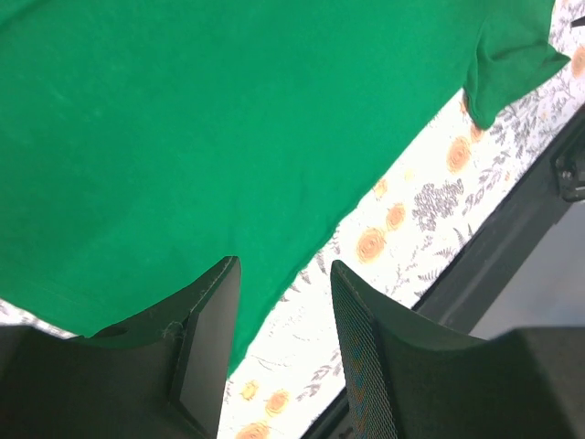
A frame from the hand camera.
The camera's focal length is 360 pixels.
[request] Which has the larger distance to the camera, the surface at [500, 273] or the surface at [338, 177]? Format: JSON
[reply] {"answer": "surface at [500, 273]"}
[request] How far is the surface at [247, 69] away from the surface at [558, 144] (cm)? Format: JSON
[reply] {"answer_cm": 48.3}
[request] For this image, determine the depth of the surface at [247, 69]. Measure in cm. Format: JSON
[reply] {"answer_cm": 24.7}
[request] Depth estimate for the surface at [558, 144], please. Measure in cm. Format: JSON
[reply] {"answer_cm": 50.0}
